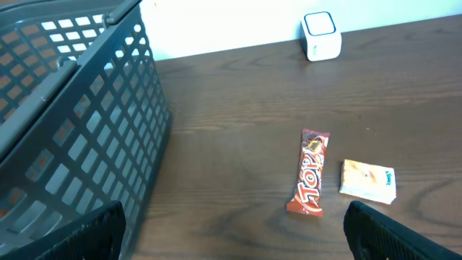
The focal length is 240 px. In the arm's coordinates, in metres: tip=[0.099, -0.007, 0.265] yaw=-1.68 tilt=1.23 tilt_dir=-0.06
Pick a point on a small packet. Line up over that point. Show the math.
Small packet: pixel (304, 204)
Where the gripper would land: below the picture
Offset right in the picture ≈ 0.077 m
Offset up in the picture ≈ 0.127 m
Picture right, in the arm's axes = (cos(yaw), sin(yaw)) = (cos(-1.68), sin(-1.68)) = (-0.109, -0.994)
Picture up, in the arm's axes = (-sin(yaw), cos(yaw)) = (0.994, -0.109)
Move = offset right × picture right + offset up × picture up = 0.077 × (-0.109, -0.994) + 0.127 × (0.994, -0.109) = (0.118, -0.090) m
Target = tip + move = (0.099, -0.007) + (0.118, -0.090) = (0.217, -0.097) m
Distance to move = √(0.118² + (-0.090)²) = 0.148 m
Lined up before the move (within 0.02 m)? 0.148 ≥ 0.02, so no
